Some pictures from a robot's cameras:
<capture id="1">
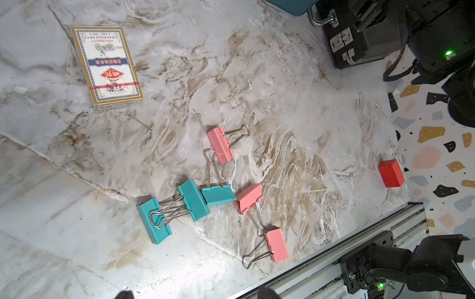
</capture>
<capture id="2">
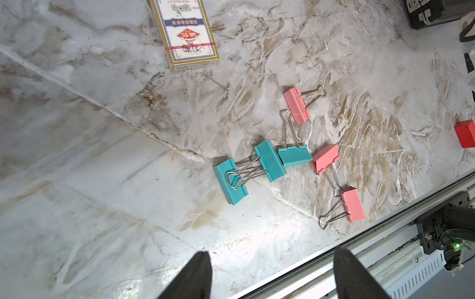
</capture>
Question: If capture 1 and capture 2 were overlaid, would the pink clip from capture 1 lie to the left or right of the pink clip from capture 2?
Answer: left

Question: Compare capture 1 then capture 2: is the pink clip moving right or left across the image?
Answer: right

